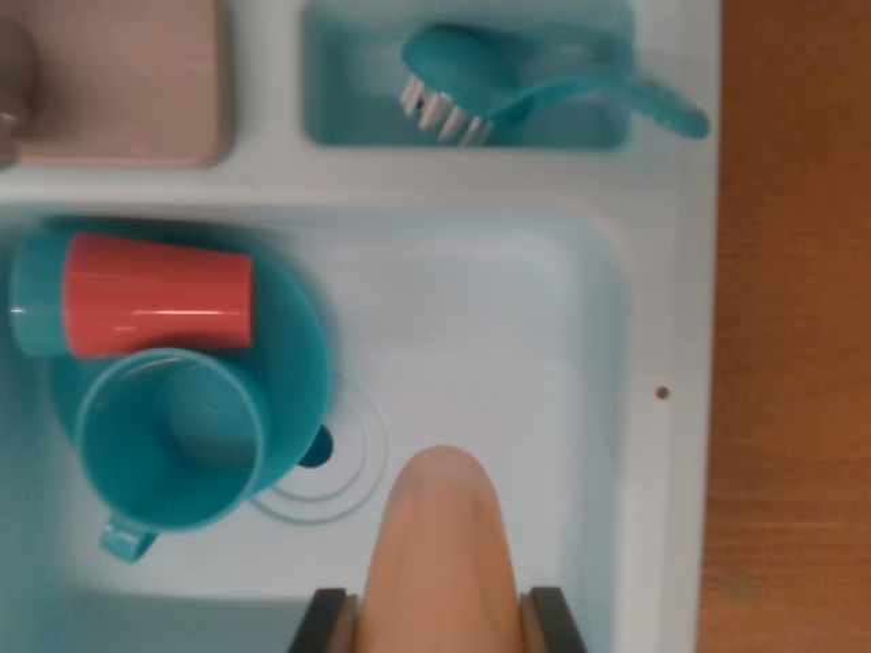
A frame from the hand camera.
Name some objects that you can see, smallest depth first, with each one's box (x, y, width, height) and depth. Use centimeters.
- teal pasta spoon: [400, 24, 310, 122], 23.8 cm
- teal plate: [49, 238, 282, 253], 29.4 cm
- white toy sink: [0, 0, 720, 653], 30.0 cm
- teal mug: [73, 348, 199, 214], 30.0 cm

